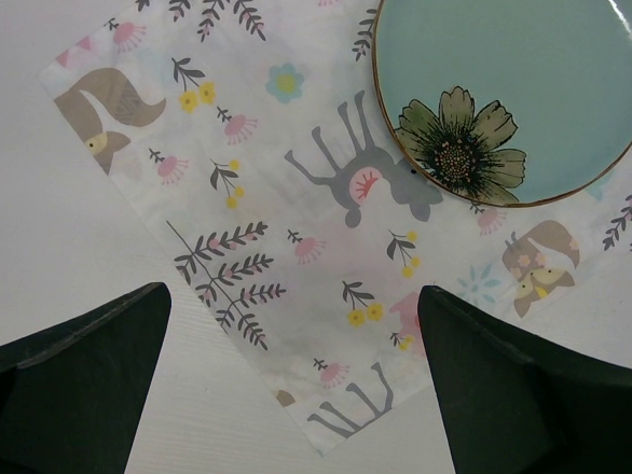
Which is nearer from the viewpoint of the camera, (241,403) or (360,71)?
(360,71)

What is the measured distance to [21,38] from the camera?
0.284 m

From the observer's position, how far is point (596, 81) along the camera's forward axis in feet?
0.976

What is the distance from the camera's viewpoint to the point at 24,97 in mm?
289

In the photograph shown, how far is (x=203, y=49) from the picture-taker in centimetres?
28.8

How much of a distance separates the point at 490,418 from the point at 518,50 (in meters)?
0.285

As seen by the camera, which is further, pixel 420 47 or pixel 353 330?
pixel 353 330

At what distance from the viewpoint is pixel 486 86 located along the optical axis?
0.975ft

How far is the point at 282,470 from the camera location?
334 millimetres

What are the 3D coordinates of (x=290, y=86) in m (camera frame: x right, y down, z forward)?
(-0.018, -0.104, 0.294)

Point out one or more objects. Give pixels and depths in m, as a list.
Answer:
- plate [530, 75]: 0.297 m

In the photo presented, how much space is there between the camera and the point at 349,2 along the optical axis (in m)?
0.289

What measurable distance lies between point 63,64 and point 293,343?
0.257 metres

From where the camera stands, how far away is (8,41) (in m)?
0.284

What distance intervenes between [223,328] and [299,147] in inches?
5.73

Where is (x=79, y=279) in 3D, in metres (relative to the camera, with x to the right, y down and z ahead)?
(-0.176, 0.032, 0.308)

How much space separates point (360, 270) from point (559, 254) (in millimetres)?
151

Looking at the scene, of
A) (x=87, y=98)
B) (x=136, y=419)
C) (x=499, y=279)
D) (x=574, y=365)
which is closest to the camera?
(x=574, y=365)
